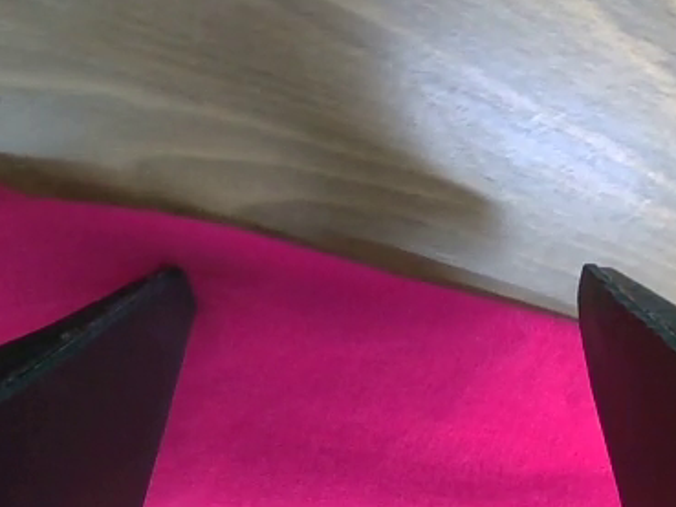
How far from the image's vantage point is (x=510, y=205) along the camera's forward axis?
6.53 inches

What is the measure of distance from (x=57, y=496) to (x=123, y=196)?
0.07 m

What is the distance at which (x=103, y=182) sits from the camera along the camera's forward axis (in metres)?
0.15

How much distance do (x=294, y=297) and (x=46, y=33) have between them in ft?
0.24

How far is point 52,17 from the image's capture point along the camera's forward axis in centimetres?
13.8

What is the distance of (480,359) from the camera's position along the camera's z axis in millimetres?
174

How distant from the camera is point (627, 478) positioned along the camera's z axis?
0.396 feet

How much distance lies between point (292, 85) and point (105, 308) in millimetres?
59

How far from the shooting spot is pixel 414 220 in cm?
16.3

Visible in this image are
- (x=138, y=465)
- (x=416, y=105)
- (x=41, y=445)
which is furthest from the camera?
(x=416, y=105)

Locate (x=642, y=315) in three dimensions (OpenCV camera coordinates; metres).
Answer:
(0.048, 0.010, 0.110)

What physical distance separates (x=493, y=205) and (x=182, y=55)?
0.250 ft

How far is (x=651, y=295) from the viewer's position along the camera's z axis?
120 mm

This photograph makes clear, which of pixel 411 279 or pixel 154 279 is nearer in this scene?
pixel 154 279

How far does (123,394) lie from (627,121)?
0.12 meters

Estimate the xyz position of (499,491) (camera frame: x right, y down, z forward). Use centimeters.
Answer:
(4.3, 6.2, 18.9)

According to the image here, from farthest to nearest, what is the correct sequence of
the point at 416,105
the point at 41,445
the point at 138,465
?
the point at 416,105
the point at 138,465
the point at 41,445

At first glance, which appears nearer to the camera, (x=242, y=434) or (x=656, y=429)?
(x=656, y=429)

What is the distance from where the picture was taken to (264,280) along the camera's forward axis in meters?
0.16

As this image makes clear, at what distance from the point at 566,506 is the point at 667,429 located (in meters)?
0.10

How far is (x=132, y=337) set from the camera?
12.8cm

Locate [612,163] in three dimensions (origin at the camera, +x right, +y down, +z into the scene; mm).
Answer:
(67, -22, 167)

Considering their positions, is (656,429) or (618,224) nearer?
(656,429)
